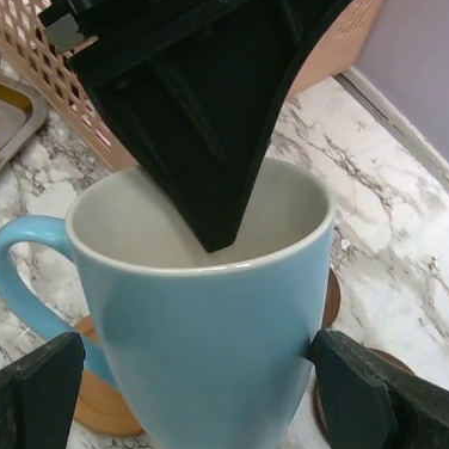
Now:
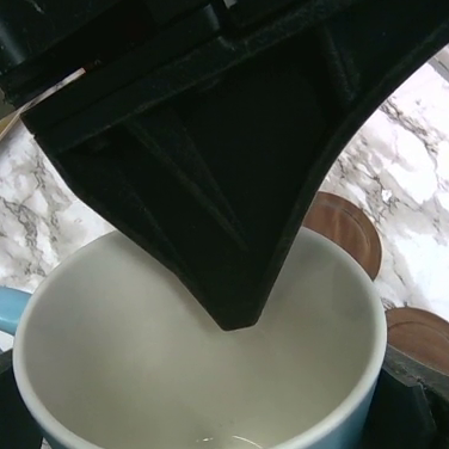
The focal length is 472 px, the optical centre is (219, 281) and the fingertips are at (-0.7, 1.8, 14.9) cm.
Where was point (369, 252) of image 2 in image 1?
[329, 295]
